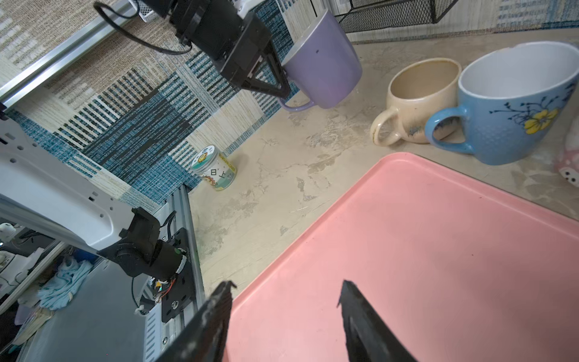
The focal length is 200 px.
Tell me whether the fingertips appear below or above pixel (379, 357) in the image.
above

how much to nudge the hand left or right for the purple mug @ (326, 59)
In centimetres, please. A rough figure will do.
right by 5

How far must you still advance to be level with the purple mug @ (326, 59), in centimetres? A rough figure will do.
22

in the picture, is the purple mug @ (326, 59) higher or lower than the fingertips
higher

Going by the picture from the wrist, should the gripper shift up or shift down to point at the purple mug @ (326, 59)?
up

